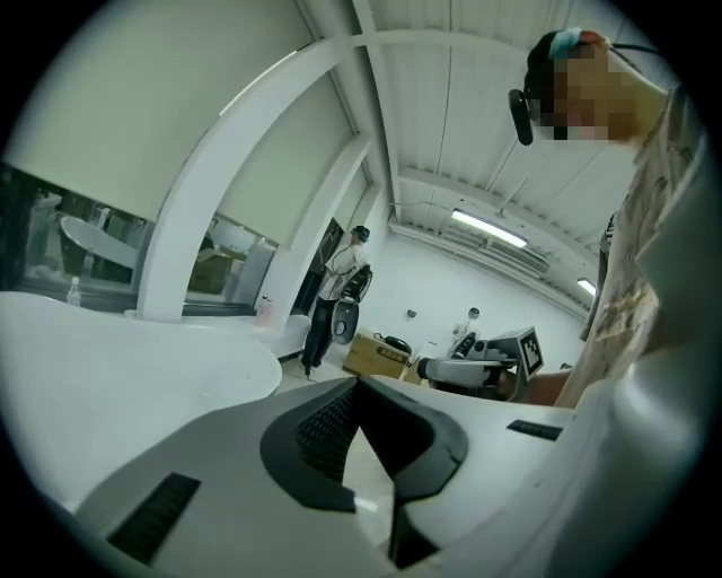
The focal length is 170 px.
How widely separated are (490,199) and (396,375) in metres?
2.508

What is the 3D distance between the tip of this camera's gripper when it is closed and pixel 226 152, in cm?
100.0

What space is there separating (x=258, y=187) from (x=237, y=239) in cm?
44.9

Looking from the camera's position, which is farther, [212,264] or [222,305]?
[222,305]

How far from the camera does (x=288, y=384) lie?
1.339m

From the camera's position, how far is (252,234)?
120.6 centimetres

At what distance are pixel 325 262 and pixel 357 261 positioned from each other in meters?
0.709

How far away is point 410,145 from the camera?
5.323 feet

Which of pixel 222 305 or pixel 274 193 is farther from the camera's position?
pixel 222 305

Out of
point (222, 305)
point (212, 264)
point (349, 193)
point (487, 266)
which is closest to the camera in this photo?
point (212, 264)

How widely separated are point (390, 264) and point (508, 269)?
227.0 centimetres

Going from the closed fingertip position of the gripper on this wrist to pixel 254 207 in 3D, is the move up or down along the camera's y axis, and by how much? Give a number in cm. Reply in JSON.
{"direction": "up", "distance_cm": 58.4}

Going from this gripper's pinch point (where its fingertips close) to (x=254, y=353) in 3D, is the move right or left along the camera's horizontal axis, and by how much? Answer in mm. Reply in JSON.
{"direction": "left", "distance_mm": 605}

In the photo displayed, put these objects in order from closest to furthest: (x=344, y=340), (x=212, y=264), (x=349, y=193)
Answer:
(x=212, y=264), (x=344, y=340), (x=349, y=193)

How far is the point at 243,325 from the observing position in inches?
45.11

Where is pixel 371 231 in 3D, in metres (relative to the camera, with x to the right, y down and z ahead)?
(0.159, -0.882, 2.506)

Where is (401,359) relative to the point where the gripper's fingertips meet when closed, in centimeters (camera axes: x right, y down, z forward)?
(49.1, 82.1, 191.3)

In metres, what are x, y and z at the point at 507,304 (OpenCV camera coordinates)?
(3.089, 0.302, 2.964)

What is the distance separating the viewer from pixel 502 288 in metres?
3.005

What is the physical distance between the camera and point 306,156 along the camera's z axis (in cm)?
109.2

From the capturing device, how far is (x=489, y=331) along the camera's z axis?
9.771 ft

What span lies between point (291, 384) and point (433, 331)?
8.965 feet

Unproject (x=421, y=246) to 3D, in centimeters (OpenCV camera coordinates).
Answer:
(122.9, -88.9, 332.4)

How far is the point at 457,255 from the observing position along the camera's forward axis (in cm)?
314.2

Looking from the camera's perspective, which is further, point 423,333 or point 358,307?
point 423,333

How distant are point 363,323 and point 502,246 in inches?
116.01

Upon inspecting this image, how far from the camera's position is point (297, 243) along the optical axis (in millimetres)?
1400
